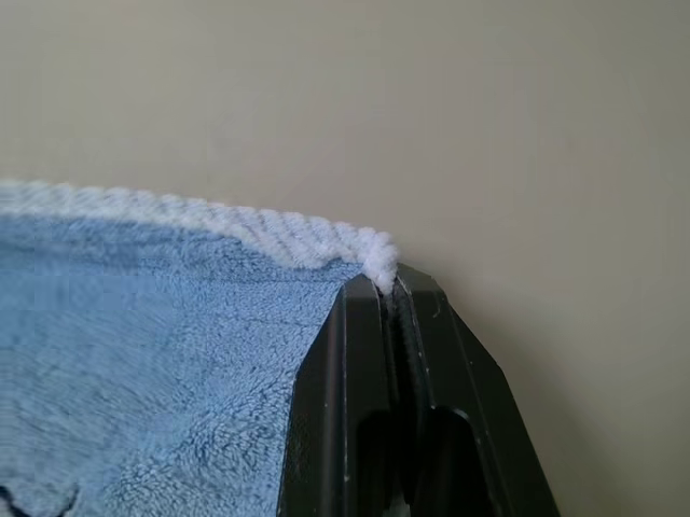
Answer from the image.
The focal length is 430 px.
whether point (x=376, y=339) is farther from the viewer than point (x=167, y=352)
No.
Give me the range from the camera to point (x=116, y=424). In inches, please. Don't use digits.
Four inches.
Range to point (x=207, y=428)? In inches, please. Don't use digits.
Three inches.
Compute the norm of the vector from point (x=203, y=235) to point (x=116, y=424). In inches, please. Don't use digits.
Two inches.
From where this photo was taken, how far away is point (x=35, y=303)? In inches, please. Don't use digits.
Four inches.
